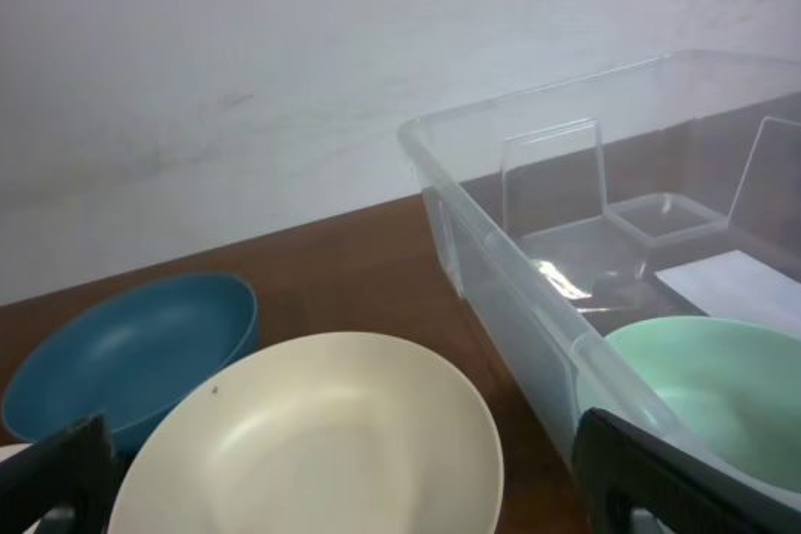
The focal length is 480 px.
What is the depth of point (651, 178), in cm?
46.8
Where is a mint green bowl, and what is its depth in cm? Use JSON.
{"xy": [732, 373], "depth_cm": 25.2}
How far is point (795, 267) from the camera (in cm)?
34.9
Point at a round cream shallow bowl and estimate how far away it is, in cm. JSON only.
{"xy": [334, 438], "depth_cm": 31.3}
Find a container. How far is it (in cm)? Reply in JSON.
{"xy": [631, 171], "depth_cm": 46.2}
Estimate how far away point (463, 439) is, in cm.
25.8
